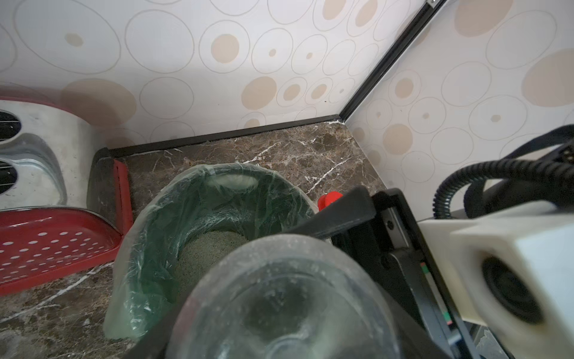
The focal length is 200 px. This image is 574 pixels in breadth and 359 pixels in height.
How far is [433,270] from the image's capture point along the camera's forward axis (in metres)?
0.115

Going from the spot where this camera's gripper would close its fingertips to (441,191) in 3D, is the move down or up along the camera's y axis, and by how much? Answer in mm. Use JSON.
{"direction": "up", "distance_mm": 44}

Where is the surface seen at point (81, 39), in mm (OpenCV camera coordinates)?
(-291, -189, 287)

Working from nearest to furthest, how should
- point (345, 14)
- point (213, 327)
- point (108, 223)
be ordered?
point (213, 327)
point (108, 223)
point (345, 14)

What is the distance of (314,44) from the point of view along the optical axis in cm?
49.7

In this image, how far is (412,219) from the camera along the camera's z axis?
0.418 ft

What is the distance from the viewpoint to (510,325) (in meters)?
0.074

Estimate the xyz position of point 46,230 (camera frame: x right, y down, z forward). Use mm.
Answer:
(-257, 51, 216)

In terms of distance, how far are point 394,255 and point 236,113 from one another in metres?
0.536

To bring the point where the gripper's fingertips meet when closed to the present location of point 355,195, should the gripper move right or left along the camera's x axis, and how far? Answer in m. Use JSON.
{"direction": "right", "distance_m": 0.044}

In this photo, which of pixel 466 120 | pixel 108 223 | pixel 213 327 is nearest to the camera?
pixel 213 327

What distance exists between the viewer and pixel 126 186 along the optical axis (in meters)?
0.386

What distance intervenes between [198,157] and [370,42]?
572 millimetres

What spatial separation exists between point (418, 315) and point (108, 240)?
0.386 meters

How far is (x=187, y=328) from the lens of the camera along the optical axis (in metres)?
0.061

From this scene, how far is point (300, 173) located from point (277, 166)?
7.4 centimetres

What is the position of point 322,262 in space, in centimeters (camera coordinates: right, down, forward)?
(1.2, 2.4, 6.2)

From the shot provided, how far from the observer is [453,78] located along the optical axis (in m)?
0.562

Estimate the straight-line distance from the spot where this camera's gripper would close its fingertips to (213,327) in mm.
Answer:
41

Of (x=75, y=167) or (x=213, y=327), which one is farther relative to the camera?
(x=75, y=167)

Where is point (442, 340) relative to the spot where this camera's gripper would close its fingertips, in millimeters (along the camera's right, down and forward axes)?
(82, 27, 8)

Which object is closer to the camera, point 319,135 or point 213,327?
point 213,327

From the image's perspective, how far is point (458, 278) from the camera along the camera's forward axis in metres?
0.100

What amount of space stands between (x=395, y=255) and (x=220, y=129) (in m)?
0.563

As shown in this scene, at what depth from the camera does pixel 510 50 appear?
47.0 cm

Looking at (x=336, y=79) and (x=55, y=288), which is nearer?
(x=55, y=288)

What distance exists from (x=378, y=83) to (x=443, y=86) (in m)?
0.202
